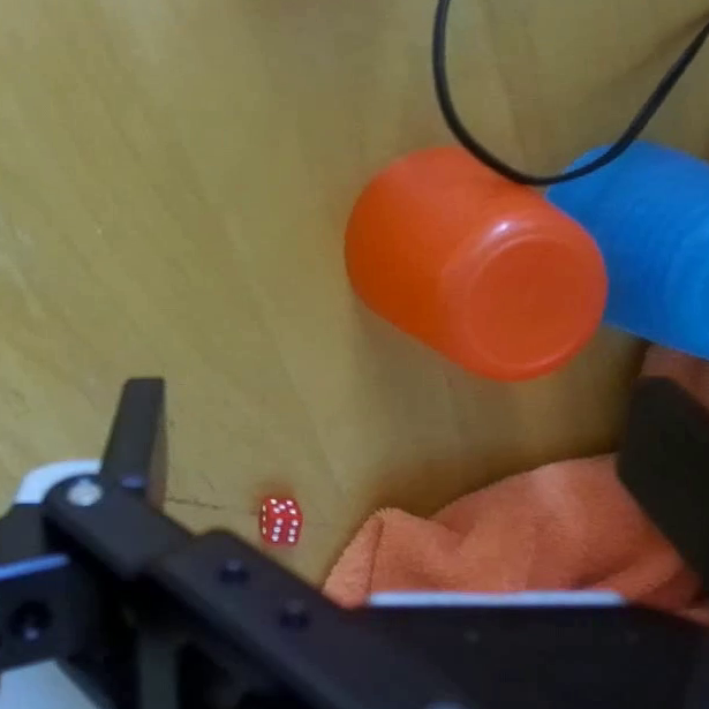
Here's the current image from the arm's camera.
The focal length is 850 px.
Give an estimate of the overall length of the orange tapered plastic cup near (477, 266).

Approximately 10.2 centimeters.

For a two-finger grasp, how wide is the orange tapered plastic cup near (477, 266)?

Approximately 6.2 centimeters.

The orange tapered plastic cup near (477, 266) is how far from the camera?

Approximately 26.5 centimeters.

